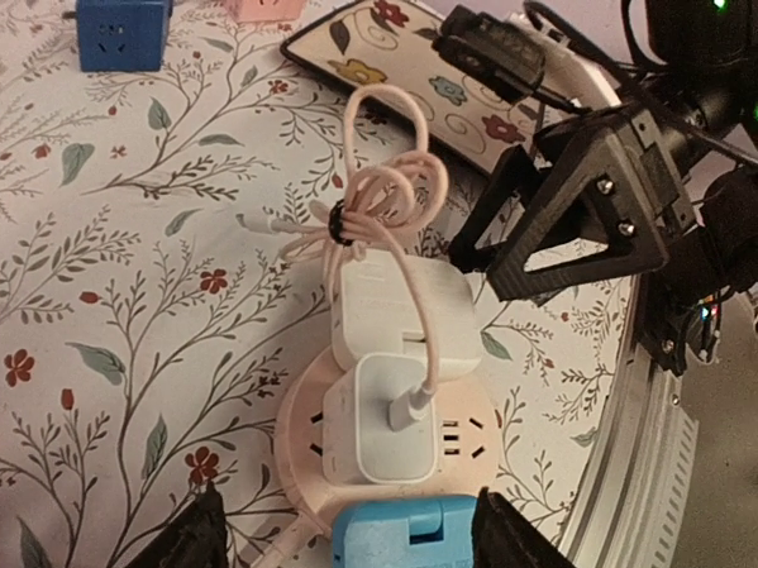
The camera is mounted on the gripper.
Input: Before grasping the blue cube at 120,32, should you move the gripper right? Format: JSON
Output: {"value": false}
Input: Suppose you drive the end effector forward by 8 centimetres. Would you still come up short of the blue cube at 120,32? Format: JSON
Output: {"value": true}
